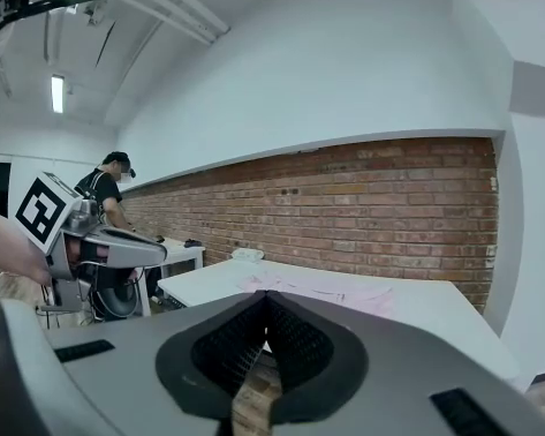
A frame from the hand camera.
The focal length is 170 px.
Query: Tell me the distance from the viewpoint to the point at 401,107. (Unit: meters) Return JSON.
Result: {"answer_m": 0.570}
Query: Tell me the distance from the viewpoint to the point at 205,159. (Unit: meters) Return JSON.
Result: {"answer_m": 1.214}
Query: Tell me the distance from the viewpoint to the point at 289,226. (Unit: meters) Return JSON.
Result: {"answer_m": 1.024}
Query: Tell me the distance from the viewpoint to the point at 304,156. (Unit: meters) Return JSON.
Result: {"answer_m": 0.959}
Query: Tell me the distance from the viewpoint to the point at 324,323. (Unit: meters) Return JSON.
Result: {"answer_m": 0.073}
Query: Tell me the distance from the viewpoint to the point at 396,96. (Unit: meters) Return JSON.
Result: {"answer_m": 0.573}
